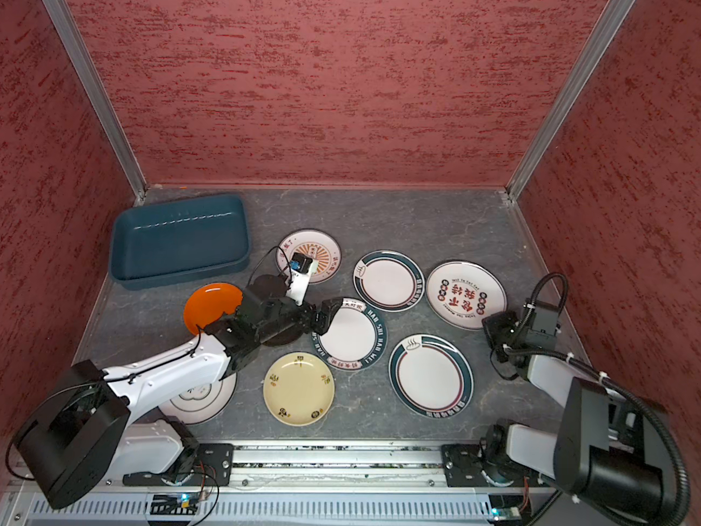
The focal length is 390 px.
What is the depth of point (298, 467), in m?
0.764
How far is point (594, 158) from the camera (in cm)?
94.5
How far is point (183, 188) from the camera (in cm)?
125.5
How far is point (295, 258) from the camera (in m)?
0.723
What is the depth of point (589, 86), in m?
0.973
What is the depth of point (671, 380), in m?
0.738
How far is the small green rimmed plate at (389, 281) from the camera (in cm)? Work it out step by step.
Actual size ≈ 18.7 cm
Endpoints: (353, 281), (425, 281)
Size in pixels = 425 − 353 = 72 px
Depth = focal length × actual size / size in pixels = 390 × 18.7 / 72 = 101.3 cm
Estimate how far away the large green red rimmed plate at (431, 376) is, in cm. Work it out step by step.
Actual size ≈ 18.2 cm
Endpoints: (431, 333), (431, 418)
Size in pixels = 418 − 333 = 85 px
Depth = focal length × actual size / size in pixels = 390 × 18.2 / 85 = 83.5 cm
